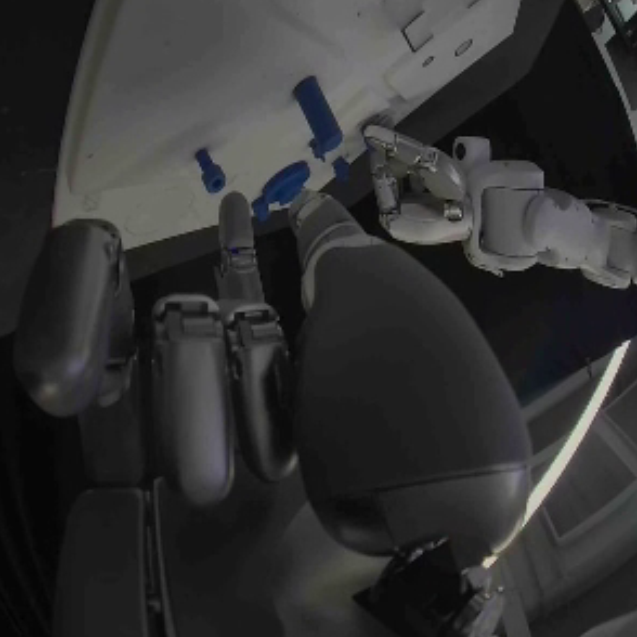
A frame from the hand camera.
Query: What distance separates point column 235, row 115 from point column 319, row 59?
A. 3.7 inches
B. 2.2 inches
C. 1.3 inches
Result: B. 2.2 inches
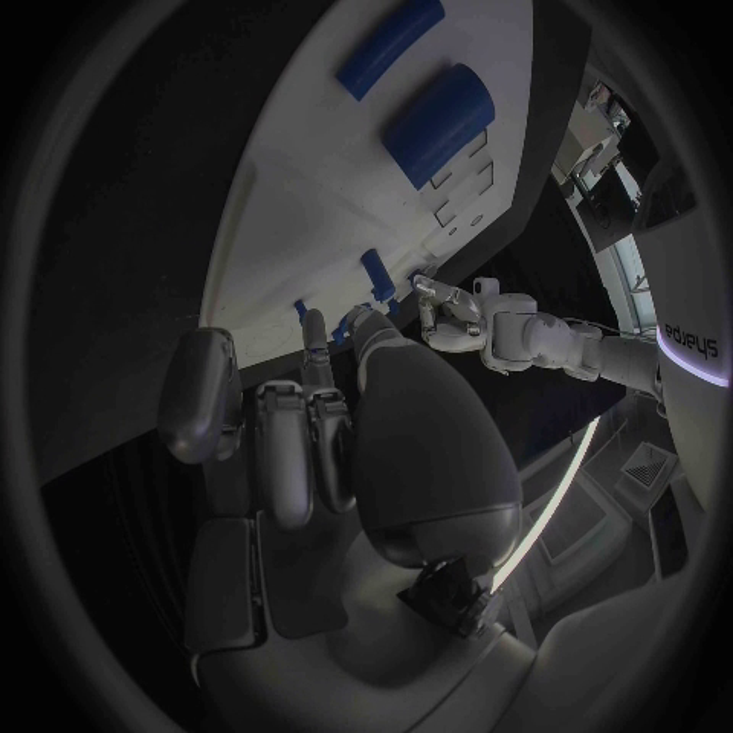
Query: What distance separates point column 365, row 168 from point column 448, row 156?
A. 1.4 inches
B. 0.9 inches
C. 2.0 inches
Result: C. 2.0 inches
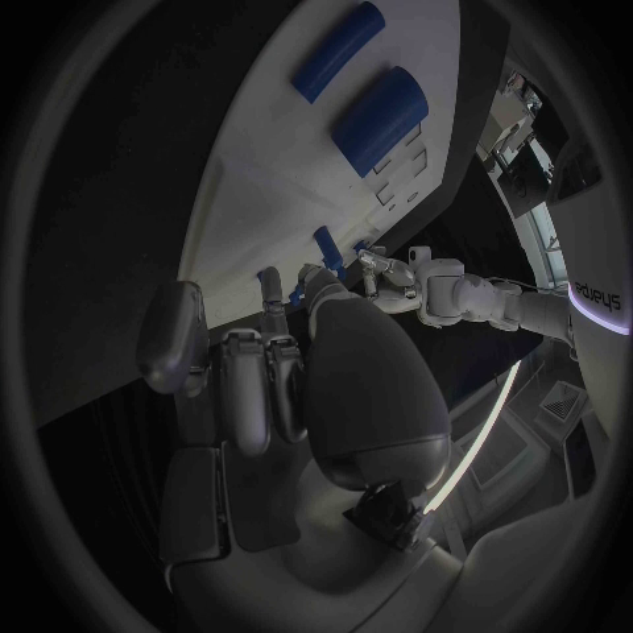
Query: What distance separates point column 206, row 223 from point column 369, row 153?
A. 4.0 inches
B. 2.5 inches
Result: A. 4.0 inches
